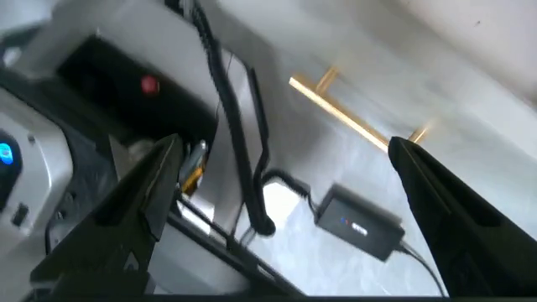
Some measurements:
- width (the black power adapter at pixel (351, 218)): 12.7 centimeters
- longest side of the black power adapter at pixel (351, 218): 22.8 centimeters
